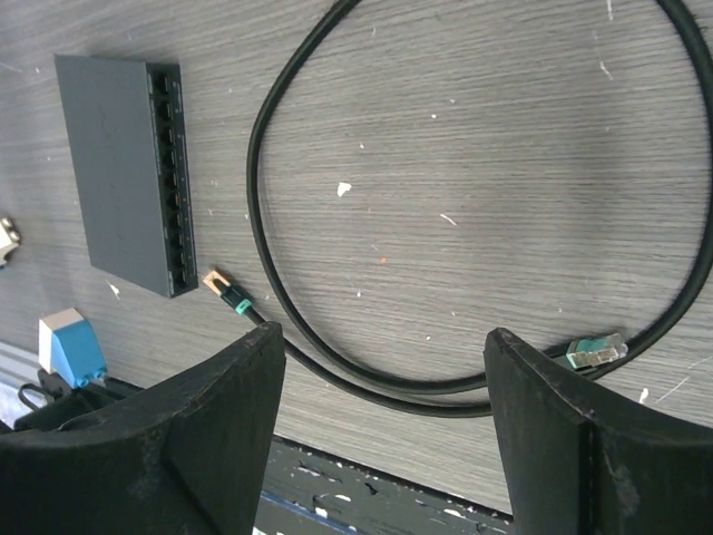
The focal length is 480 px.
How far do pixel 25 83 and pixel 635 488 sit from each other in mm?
515

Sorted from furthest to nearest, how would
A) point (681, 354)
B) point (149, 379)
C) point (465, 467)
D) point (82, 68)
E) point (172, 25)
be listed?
point (149, 379)
point (82, 68)
point (172, 25)
point (465, 467)
point (681, 354)

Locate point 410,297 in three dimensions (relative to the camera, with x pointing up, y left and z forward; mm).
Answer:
(-17, -31, 268)

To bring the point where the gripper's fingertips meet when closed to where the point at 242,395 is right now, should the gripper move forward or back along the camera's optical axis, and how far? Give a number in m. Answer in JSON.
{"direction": "back", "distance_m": 0.040}

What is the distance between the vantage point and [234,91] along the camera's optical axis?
296 millimetres

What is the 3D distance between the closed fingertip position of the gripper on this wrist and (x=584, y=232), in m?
0.11

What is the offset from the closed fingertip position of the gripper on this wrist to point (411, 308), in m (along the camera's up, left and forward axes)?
(-0.003, -0.023, 0.121)

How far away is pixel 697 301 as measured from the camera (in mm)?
188

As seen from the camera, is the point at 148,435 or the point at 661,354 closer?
the point at 148,435

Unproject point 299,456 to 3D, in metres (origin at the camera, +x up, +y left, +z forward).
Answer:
(-0.144, 0.043, 0.368)

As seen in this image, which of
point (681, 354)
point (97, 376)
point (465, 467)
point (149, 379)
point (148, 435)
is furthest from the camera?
point (97, 376)

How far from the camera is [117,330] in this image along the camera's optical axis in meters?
0.47

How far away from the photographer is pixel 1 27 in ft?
1.37

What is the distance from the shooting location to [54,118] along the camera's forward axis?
1.365 feet

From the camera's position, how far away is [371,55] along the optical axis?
0.24m

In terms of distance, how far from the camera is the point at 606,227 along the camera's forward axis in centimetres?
20.0

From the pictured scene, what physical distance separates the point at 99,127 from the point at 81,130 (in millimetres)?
23

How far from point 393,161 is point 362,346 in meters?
0.12

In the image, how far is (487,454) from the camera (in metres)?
0.27

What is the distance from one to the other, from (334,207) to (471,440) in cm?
15.7

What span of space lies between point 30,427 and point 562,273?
505mm

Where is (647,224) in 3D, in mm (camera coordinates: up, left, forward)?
(18, -121, 191)

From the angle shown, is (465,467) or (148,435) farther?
(465,467)

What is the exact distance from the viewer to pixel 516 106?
0.679 feet

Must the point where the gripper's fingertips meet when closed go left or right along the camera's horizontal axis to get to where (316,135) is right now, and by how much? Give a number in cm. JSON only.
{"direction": "left", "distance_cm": 3.0}

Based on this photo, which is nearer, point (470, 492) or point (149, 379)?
point (470, 492)

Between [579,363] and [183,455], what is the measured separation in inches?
7.30
